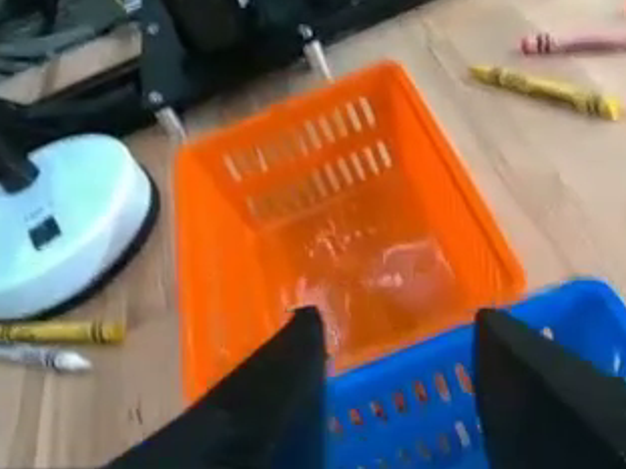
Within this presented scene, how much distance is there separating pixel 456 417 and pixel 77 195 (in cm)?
25.5

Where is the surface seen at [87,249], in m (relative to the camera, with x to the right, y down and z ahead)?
(-0.117, 0.008, 0.346)

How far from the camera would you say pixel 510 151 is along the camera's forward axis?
0.314m

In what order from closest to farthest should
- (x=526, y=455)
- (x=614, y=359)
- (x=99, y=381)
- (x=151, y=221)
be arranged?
(x=526, y=455) < (x=614, y=359) < (x=99, y=381) < (x=151, y=221)

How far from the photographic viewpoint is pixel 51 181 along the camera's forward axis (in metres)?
0.390

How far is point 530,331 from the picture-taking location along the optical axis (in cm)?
9.3

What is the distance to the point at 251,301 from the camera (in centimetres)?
29.4

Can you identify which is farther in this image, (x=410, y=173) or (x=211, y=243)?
(x=410, y=173)

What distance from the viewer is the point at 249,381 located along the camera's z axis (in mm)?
77

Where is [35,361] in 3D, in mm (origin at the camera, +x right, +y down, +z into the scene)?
(-137, 63, 329)

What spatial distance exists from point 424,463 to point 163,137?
29.4cm

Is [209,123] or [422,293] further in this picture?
[209,123]

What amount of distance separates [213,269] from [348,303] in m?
0.060

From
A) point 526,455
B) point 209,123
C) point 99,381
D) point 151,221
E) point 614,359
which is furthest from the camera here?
point 209,123

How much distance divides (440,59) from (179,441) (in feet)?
1.180

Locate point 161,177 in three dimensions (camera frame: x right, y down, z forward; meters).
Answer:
(-0.092, -0.035, 0.405)

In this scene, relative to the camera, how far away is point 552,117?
320 millimetres

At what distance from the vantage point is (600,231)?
26.5 cm

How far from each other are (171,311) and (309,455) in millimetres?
252

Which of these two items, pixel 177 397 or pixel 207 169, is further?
pixel 207 169

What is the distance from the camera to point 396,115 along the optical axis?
1.002 ft

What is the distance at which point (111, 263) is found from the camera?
13.92 inches

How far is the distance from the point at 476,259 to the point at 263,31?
0.257 meters
